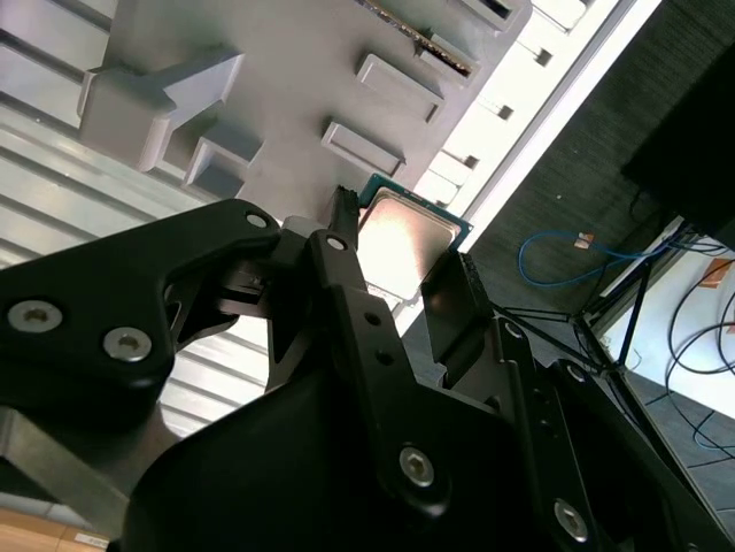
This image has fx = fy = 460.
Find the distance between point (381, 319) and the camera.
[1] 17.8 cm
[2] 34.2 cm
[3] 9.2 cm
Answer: 3
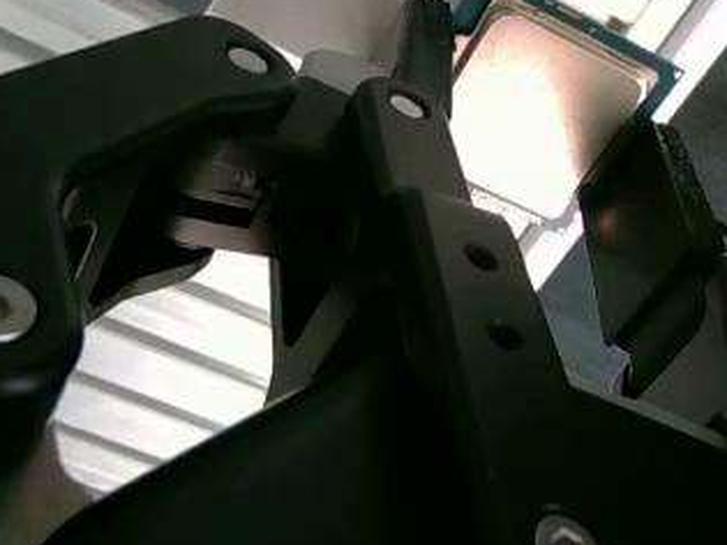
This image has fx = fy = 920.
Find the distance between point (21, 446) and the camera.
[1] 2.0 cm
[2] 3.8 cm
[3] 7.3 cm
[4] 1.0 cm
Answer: 3
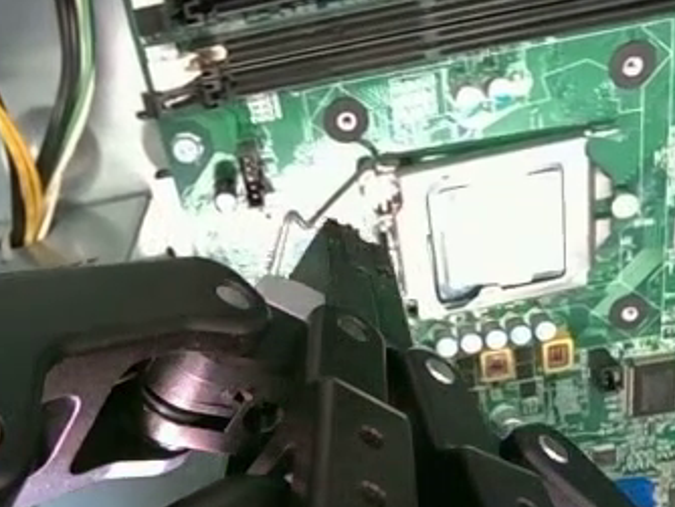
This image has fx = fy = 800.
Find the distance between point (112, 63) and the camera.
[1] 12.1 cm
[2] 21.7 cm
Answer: 2
